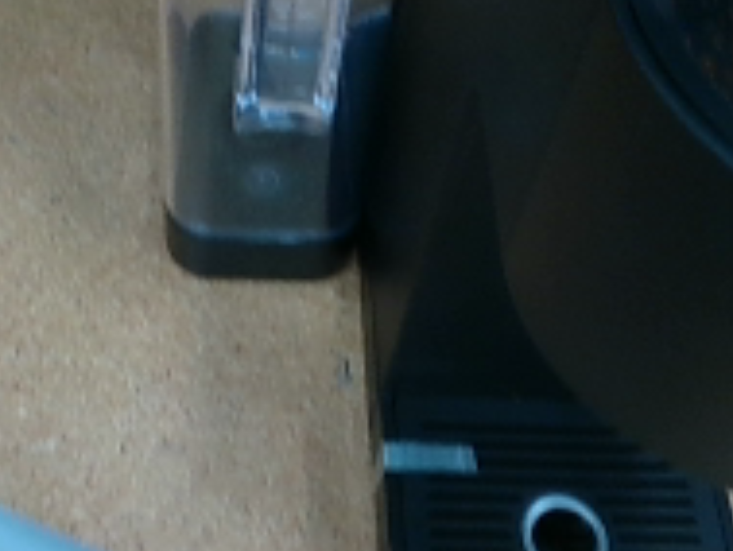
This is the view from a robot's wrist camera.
**Question:** Seen from the camera, which is farther off, pixel x=509, y=40 or pixel x=506, y=541?
**Answer:** Pixel x=506, y=541

**Question:** Depth to pixel x=587, y=102, please. (in centimetres)
**Answer:** ~20.5 centimeters

**Question:** Which one is closer to the lens, pixel x=672, y=87 or pixel x=234, y=335, in this image?
**Answer:** Pixel x=672, y=87

**Question:** Looking at this photo, what's the depth of pixel x=599, y=164? (in centimetres)
**Answer:** ~20.5 centimeters

**Question:** If I'm looking through this camera, how far away is pixel x=335, y=386? (in centimetres)
**Answer:** ~45.0 centimeters

